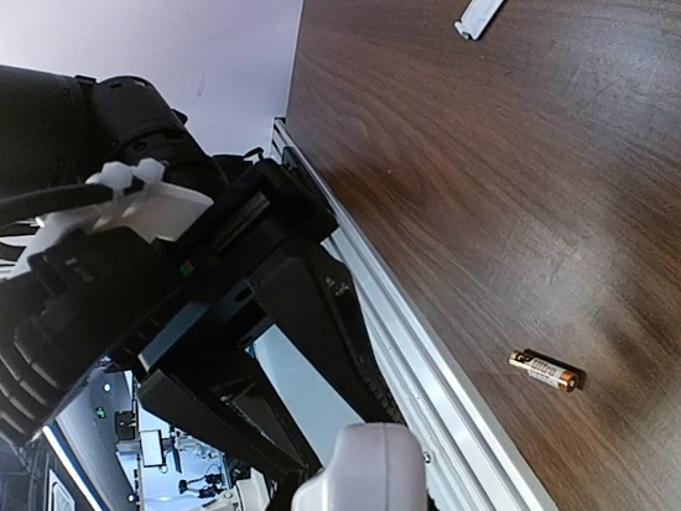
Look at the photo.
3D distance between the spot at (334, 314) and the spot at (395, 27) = 30 centimeters.
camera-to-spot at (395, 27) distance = 32 centimeters.
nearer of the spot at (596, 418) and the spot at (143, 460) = The spot at (596, 418).
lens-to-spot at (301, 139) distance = 59 centimeters.
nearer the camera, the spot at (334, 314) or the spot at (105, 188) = The spot at (105, 188).
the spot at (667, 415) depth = 13 centimeters.
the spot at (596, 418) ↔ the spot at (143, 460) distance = 380 centimeters.
